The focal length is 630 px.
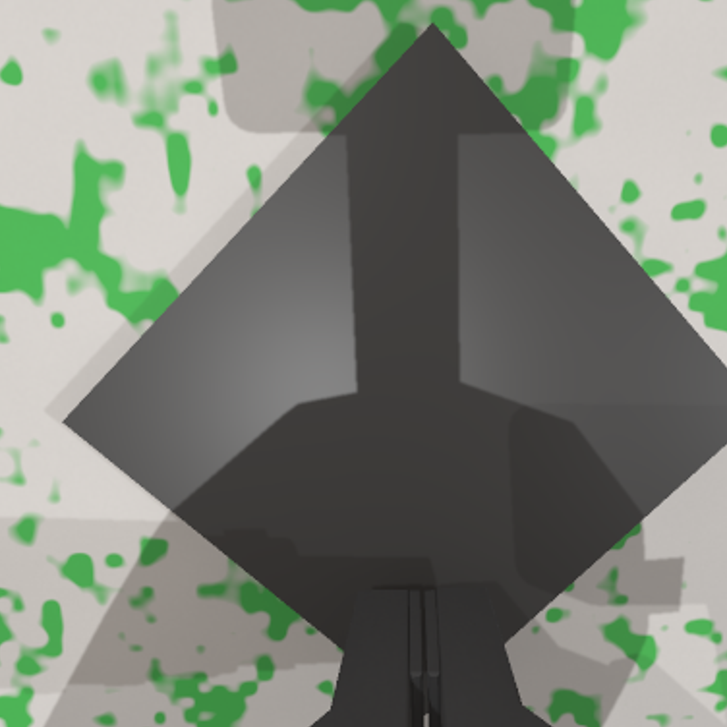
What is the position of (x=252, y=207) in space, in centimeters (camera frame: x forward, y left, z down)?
(9.9, 1.7, -2.3)

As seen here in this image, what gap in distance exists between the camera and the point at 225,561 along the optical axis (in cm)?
10.9

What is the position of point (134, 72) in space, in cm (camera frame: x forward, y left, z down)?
(9.6, 3.2, -4.1)

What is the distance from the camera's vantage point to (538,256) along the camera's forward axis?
3.83 inches

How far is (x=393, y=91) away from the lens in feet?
0.306

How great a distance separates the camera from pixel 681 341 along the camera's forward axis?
100 millimetres

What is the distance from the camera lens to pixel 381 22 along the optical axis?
0.312ft

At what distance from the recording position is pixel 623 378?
10.1cm

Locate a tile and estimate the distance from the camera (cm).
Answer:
(418,370), 10.0 cm

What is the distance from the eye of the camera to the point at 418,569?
10.6 centimetres

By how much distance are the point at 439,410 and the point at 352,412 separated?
14mm

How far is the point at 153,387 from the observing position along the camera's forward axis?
0.328 feet
